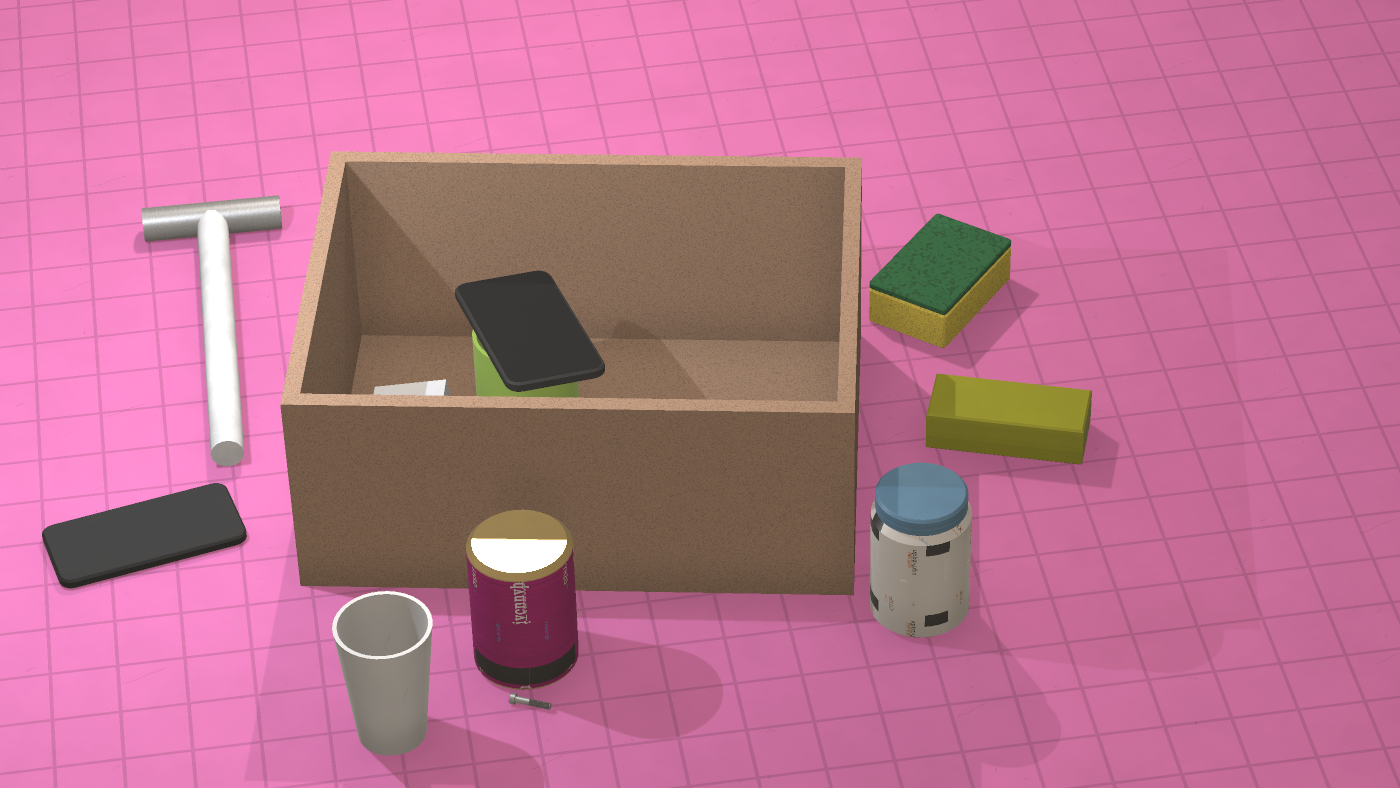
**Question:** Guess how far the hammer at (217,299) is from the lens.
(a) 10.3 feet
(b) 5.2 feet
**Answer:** (a) 10.3 feet

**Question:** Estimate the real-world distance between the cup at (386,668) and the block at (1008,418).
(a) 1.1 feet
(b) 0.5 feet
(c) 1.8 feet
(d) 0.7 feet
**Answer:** (c) 1.8 feet

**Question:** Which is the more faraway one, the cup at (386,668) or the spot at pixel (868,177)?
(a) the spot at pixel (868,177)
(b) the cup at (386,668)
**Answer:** (a) the spot at pixel (868,177)

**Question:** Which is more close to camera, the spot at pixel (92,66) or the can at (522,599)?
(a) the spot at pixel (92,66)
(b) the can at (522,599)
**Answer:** (b) the can at (522,599)

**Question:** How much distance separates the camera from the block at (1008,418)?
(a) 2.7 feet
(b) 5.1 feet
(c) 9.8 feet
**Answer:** (c) 9.8 feet

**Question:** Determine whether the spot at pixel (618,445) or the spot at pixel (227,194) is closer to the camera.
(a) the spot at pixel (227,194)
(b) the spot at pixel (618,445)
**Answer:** (b) the spot at pixel (618,445)

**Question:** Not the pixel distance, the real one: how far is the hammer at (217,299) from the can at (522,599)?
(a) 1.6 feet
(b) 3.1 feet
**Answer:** (a) 1.6 feet

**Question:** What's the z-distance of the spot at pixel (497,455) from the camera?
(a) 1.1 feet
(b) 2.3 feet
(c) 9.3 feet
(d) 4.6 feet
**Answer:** (c) 9.3 feet

